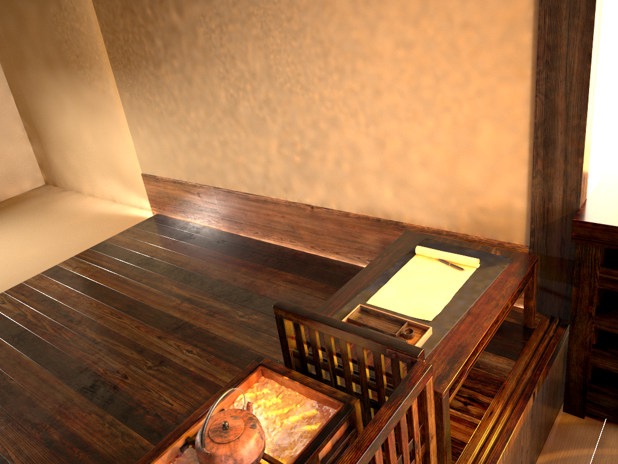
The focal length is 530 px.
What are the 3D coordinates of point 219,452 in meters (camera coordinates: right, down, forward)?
(-0.24, 0.64, 1.44)

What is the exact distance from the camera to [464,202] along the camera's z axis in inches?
94.3

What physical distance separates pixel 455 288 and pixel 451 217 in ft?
1.70

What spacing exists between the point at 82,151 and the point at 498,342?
12.1ft

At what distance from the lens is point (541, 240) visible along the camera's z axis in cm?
223

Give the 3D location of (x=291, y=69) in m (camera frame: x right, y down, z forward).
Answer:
(-0.09, -0.74, 2.69)

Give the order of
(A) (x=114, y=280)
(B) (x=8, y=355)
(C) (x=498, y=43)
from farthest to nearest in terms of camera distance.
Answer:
(A) (x=114, y=280) > (B) (x=8, y=355) > (C) (x=498, y=43)

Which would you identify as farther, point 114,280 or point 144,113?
point 144,113

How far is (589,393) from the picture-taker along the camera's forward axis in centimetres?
229

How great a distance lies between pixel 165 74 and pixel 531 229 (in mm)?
2325

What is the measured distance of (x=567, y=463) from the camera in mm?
2177

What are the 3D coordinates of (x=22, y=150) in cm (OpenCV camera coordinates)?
(-267, -62, 498)

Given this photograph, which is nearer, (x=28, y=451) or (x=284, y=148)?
(x=28, y=451)

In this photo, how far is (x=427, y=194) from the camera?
2.50m

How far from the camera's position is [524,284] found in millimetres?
2140

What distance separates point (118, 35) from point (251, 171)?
1288 millimetres

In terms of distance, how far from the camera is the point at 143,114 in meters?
3.65

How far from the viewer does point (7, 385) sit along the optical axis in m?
2.44

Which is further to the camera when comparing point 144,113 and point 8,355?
point 144,113

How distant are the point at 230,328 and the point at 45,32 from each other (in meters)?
2.94

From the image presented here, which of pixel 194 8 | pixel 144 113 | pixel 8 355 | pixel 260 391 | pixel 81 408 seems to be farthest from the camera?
pixel 144 113

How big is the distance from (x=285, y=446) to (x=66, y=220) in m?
3.36

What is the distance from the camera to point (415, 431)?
147 centimetres
